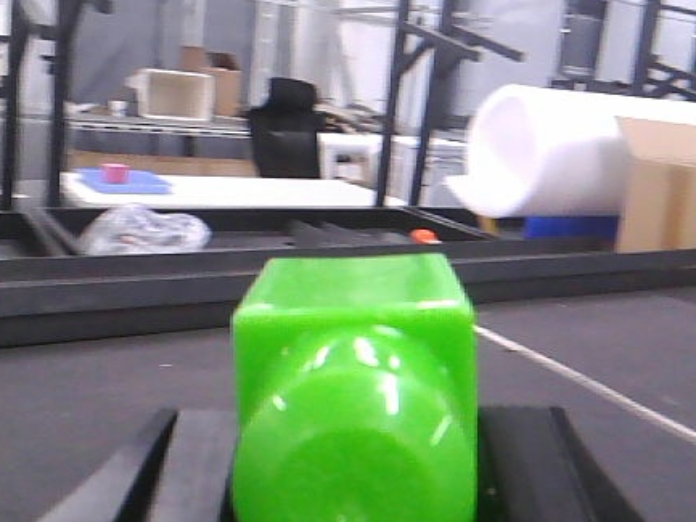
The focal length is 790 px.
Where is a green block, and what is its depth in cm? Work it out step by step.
Position in the image: (352, 349)
Edge pixels: (233, 464), (477, 450)
Span in pixels = sqrt((477 - 233)^2 + (464 - 450)^2) = 244 px
True span ≈ 3.1 cm
Distance = focal length * true span / span in pixels = 790 * 3.1 / 244 = 10.0 cm
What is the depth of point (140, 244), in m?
1.76
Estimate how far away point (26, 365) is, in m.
0.92
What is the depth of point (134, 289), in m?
1.03
